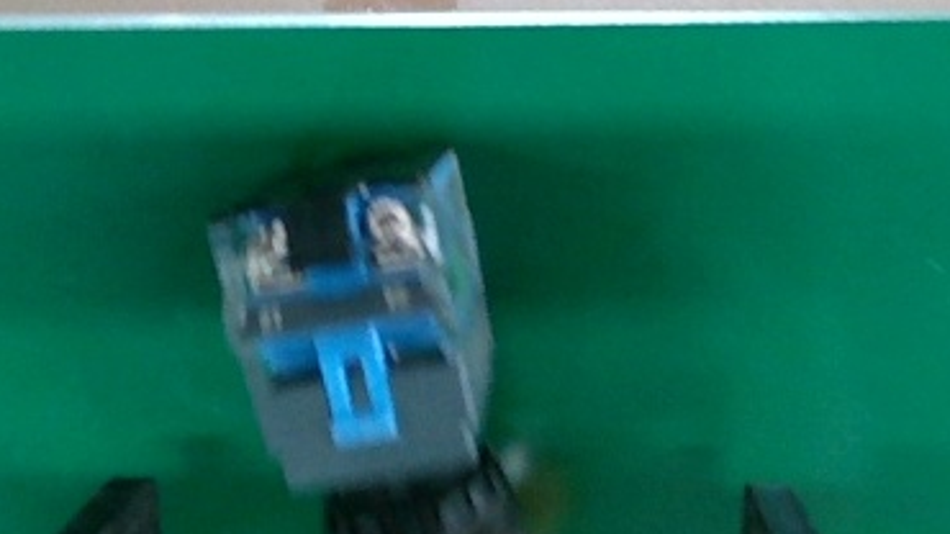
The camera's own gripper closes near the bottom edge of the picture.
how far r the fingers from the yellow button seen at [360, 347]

~0.046 m

